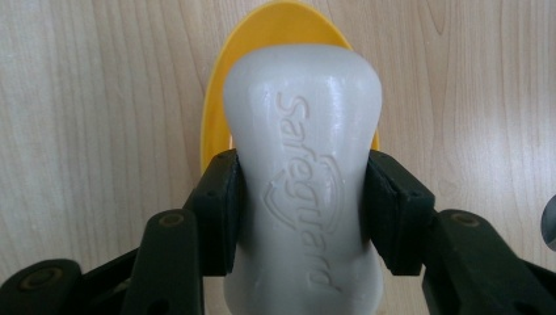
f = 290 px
What's the camera depth reading for the spot at pixel (518, 162)?
(a) 208 mm
(b) 453 mm
(c) 988 mm
a
checking depth order, the spot at pixel (428, 198) or the spot at pixel (522, 185) nearer the camera?
(a) the spot at pixel (522, 185)
(b) the spot at pixel (428, 198)
b
Check whether the distance from the camera to the spot at pixel (409, 101) exceeds 76 mm.
(a) Yes
(b) No
a
Hey, which is nearer the camera, the spot at pixel (59, 172) or the spot at pixel (400, 120)?
(a) the spot at pixel (400, 120)
(b) the spot at pixel (59, 172)
b
does the spot at pixel (164, 167) exceed 290 mm in distance from the camera
(a) No
(b) Yes
a
Please give distance of the spot at pixel (409, 101) from the spot at pixel (518, 162).
(a) 353 mm
(b) 100 mm
(c) 188 mm
b
How far apart are the spot at pixel (400, 120) and the spot at pixel (522, 185) in real space, point to point?
(a) 182 mm
(b) 112 mm
b
